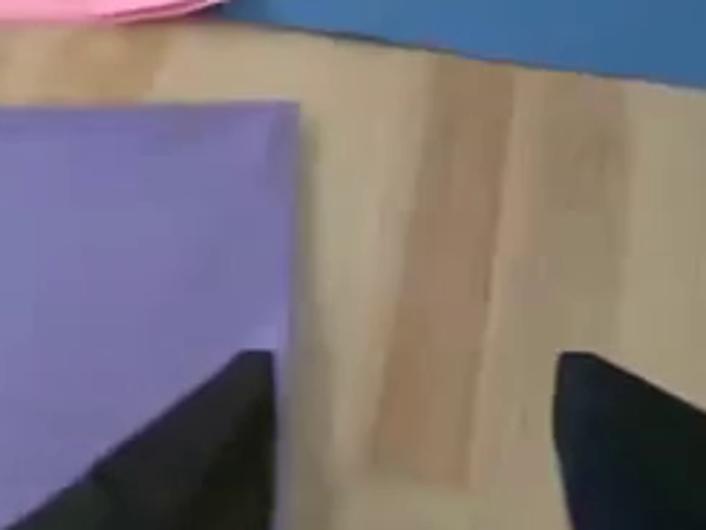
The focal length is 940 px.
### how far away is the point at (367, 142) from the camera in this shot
32.9 centimetres.

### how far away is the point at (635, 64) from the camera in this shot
33.8 centimetres.

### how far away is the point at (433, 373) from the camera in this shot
29.9 centimetres.

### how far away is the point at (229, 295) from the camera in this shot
30.8 centimetres.

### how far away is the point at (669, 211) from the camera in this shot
31.7 centimetres.

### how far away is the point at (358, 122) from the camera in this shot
33.2 centimetres.

